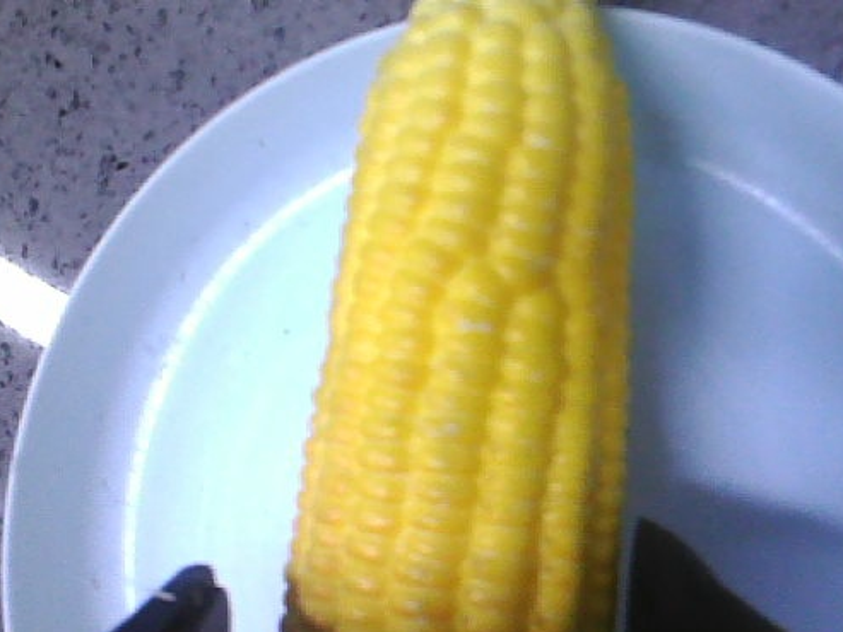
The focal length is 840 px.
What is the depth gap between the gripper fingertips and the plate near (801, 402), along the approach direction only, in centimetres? roughly 2.7 cm
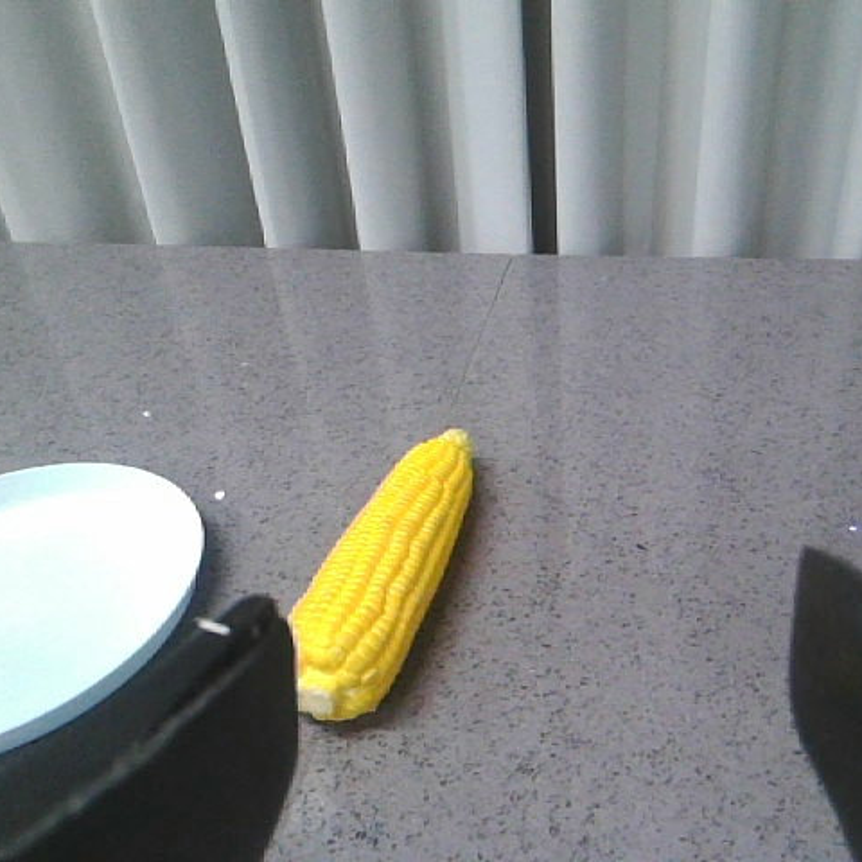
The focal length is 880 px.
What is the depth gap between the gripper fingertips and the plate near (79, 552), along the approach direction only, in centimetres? roughly 29.5 cm
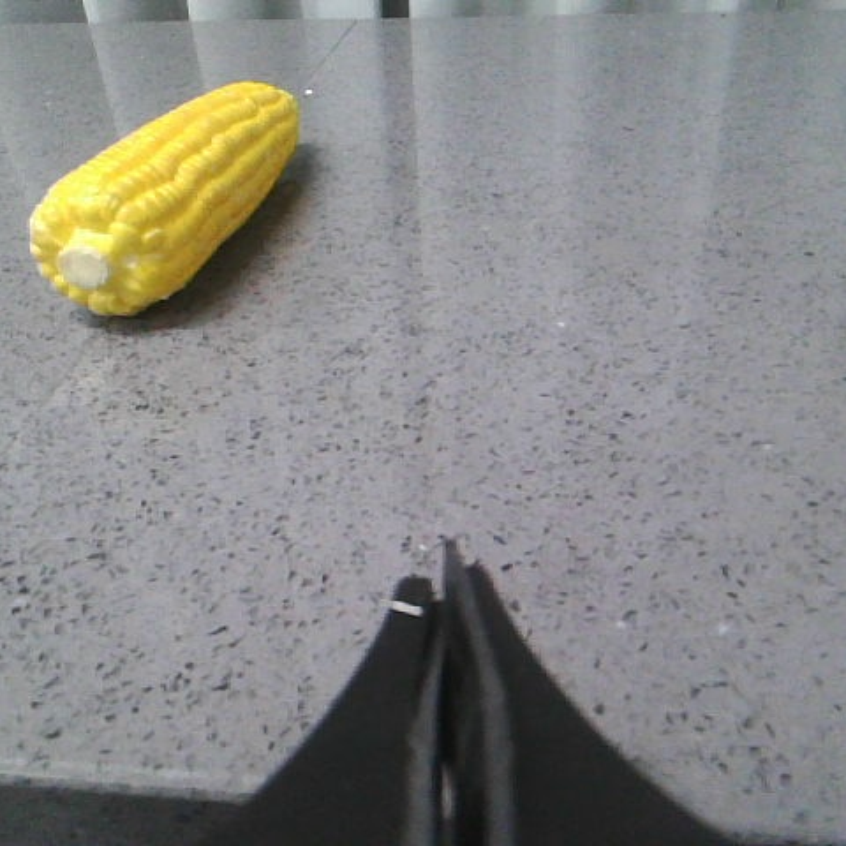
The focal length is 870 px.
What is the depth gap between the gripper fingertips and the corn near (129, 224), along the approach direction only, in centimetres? roughly 16.5 cm
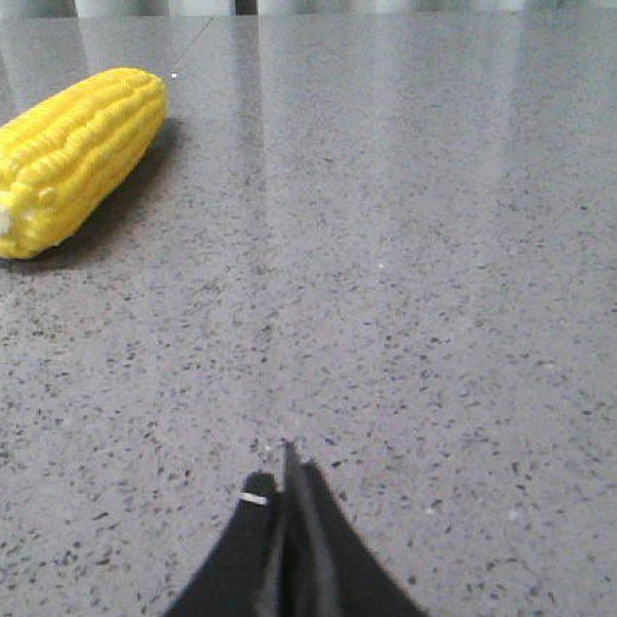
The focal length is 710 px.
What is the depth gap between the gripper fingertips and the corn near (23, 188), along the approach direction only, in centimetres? roughly 16.5 cm
